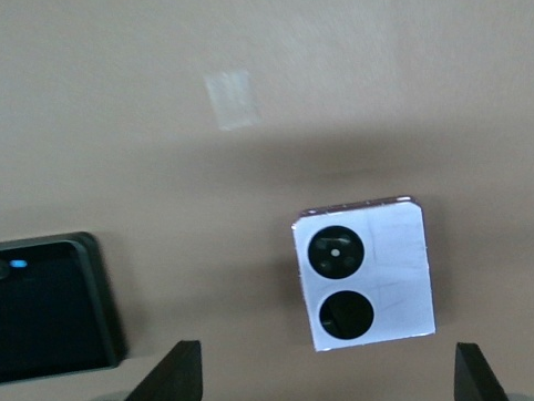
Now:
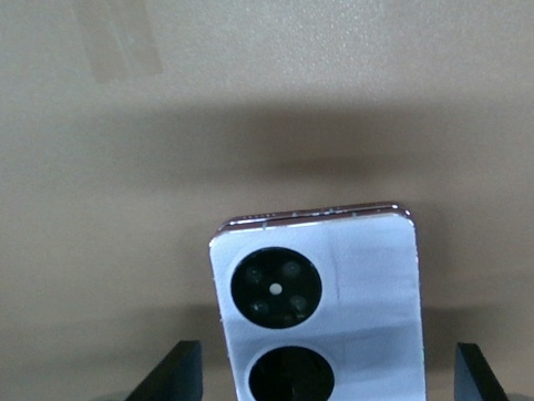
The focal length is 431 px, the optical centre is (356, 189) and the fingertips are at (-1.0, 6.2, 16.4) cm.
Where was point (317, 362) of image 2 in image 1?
[362, 301]
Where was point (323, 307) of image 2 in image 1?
[365, 264]
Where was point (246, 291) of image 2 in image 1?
[317, 255]
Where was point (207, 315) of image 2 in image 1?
[287, 273]
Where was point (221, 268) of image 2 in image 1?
[300, 241]
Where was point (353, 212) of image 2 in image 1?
[382, 202]
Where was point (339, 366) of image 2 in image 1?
[376, 303]
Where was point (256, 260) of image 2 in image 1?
[323, 235]
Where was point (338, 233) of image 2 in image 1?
[373, 216]
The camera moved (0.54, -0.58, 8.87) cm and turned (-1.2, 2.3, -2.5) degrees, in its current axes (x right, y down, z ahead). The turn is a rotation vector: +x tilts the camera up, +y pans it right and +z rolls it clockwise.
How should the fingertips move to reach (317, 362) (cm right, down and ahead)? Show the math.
Same point in image 1: (362, 301)
Lens distortion: small
Corrected for the turn = (362, 301) rotated by (1.2, -2.3, 2.5) degrees = (340, 291)
Parallax in y = 291 - 362 = -71 px
Pixels from centre = 291 - 189 = 102 px
Depth = (focal length * move down - pixels from centre * move ahead) / parallax = (431 * (-0.58) - 102 * 8.87) / (-71) = (-249.98 - 904.74) / (-71) = -1154.72 / (-71) = 16.3 cm
Right of the camera = (x - centre x) * depth / focal length = (317 - 356) * 16.3 / 431 = -1.5 cm
Down from the camera = (y - centre y) * depth / focal length = (362 - 189) * 16.3 / 431 = 6.5 cm
Offset = (right, down, depth) - fingertips = (-1.5, 6.5, 16.3) - (-1.0, 6.2, 16.4) = (-0.5, 0.3, -0.1) cm
Between the fingers? yes
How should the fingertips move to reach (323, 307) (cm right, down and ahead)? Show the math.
Same point in image 1: (365, 264)
Lens distortion: small
Corrected for the turn = (365, 264) rotated by (1.2, -2.3, 2.5) degrees = (345, 255)
Parallax in y = 255 - 307 = -52 px
Pixels from centre = 255 - 189 = 66 px
Depth = (focal length * move down - pixels from centre * move ahead) / parallax = (431 * (-0.58) - 66 * 8.87) / (-52) = (-249.98 - 585.42) / (-52) = -835.4 / (-52) = 16.1 cm
Right of the camera = (x - centre x) * depth / focal length = (323 - 356) * 16.1 / 431 = -1.2 cm
Down from the camera = (y - centre y) * depth / focal length = (307 - 189) * 16.1 / 431 = 4.4 cm
Offset = (right, down, depth) - fingertips = (-1.2, 4.4, 16.1) - (-1.0, 6.2, 16.4) = (-0.2, -1.8, -0.3) cm
Between the fingers? no
